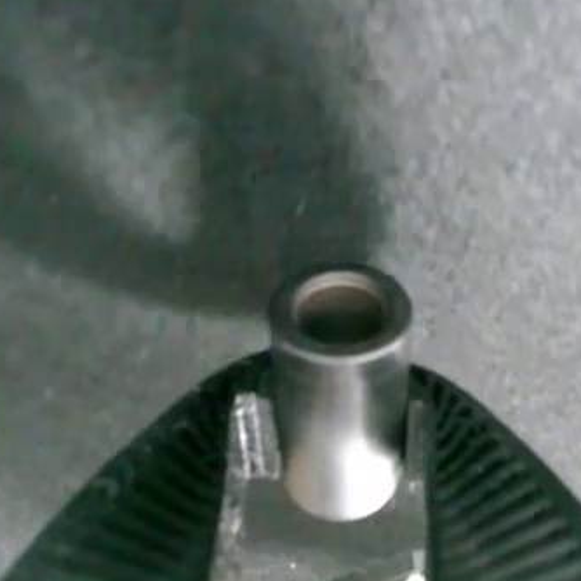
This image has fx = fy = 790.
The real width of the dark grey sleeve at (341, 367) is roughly 2.0 centimeters.
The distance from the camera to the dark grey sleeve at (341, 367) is 10.3 centimeters.
